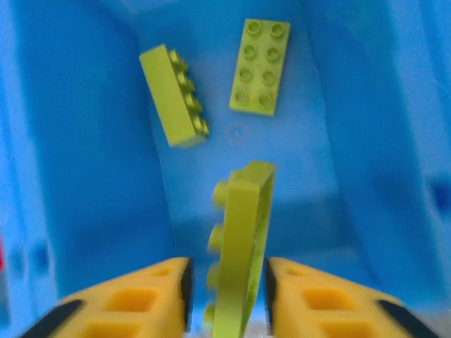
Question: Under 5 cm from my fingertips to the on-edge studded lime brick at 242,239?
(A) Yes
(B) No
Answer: A

